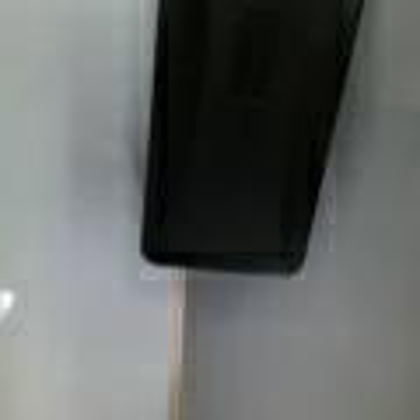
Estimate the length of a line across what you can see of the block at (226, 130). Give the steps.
Real size ≈ 4.7 cm
Edges: (153, 125), (331, 139)
Apparent size = √((331 − 153)² + (139 − 125)²) = 179 px
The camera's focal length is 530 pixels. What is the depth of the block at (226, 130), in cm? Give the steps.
Depth = focal length × real size ÷ apparent size = 530 × 4.7 ÷ 179 = 13.9 cm
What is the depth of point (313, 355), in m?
0.223
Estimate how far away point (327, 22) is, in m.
0.129
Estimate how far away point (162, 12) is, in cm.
12.7
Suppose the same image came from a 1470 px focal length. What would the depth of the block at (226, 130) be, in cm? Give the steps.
Depth = focal length × real size ÷ apparent size = 1470 × 4.7 ÷ 179 = 38.6 cm
